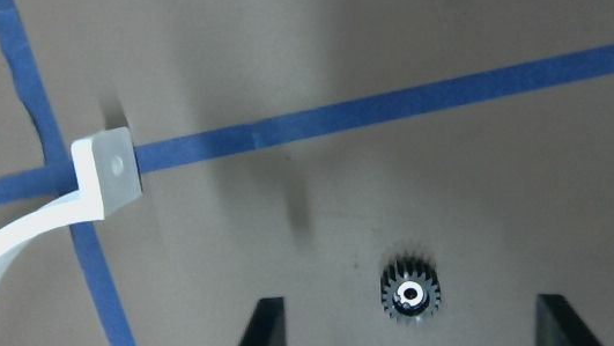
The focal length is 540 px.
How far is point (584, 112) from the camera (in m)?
0.19
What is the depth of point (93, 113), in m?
0.19
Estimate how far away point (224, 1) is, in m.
0.18
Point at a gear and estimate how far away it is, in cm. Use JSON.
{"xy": [408, 285], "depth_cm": 19.4}
